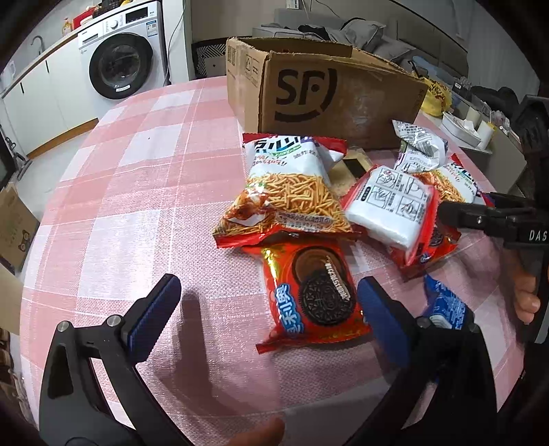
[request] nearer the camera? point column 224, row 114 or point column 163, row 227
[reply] point column 163, row 227
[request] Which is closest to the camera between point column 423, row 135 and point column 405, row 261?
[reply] point column 405, row 261
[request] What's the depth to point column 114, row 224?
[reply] roughly 19.5 cm
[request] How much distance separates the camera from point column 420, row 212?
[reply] roughly 14.8 cm
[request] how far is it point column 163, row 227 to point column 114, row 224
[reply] roughly 6.9 cm
